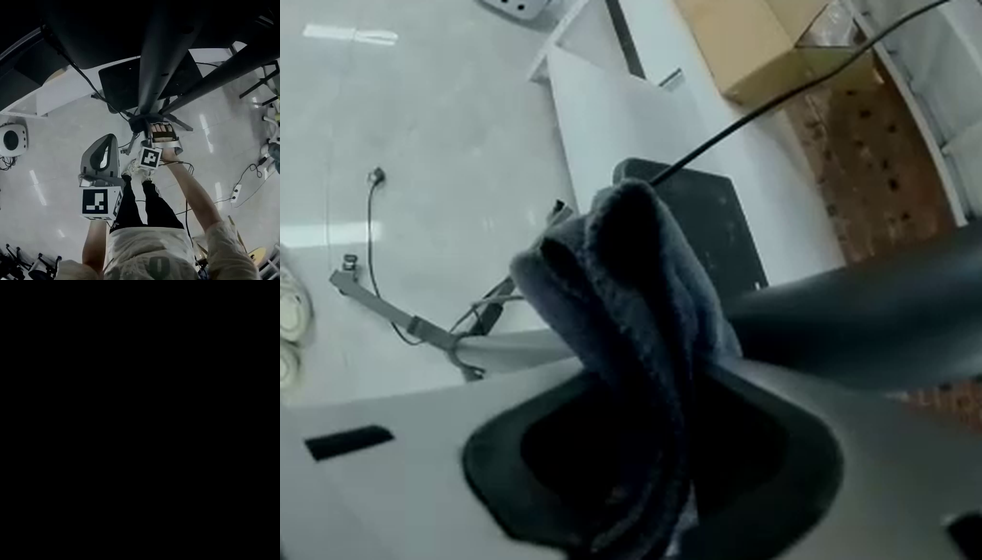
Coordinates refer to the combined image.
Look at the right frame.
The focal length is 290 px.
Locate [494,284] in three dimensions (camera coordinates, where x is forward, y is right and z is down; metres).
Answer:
(0.668, -0.320, 0.019)

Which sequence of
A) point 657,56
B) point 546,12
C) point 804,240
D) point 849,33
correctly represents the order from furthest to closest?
point 657,56 > point 546,12 > point 804,240 > point 849,33

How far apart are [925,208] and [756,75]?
2.539 ft

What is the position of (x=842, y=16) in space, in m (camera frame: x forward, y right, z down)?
(0.245, 0.309, -0.370)

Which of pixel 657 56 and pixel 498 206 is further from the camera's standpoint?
pixel 657 56

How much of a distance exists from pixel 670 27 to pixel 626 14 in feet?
3.59

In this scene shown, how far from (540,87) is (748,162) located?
0.79m

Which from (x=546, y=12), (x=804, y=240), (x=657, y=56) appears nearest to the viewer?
(x=804, y=240)

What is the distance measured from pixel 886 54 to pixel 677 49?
70.4cm

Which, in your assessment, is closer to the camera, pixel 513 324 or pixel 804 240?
pixel 804 240

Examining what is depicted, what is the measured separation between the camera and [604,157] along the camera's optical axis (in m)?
0.76

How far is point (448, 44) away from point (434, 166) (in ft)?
1.36

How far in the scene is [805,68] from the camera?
33.0cm

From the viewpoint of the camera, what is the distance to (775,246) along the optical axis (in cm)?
41.9

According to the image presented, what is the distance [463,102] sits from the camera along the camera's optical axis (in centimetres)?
64.9

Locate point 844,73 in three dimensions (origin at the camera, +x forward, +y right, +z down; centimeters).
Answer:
(32.4, 35.3, -32.5)

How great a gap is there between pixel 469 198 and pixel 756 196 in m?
0.64

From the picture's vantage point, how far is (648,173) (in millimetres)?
217

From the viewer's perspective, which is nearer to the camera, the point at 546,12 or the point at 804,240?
the point at 804,240

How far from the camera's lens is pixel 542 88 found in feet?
2.71

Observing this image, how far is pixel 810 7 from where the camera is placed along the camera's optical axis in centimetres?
22.8

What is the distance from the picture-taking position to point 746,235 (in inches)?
13.07

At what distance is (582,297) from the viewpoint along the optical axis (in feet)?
0.26
